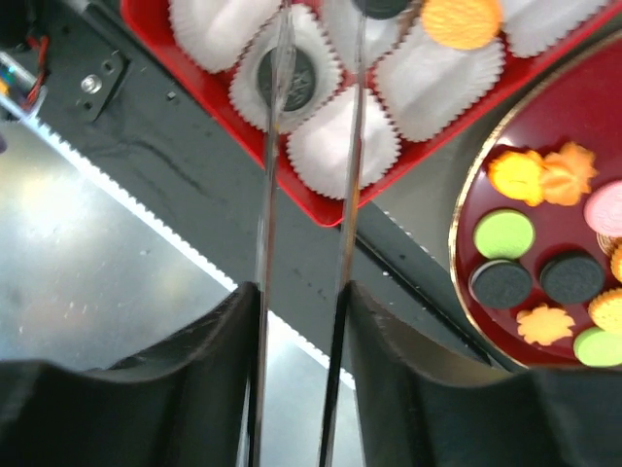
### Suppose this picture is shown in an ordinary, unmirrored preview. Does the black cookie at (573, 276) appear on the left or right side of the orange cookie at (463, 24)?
right

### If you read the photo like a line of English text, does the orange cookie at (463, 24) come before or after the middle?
after

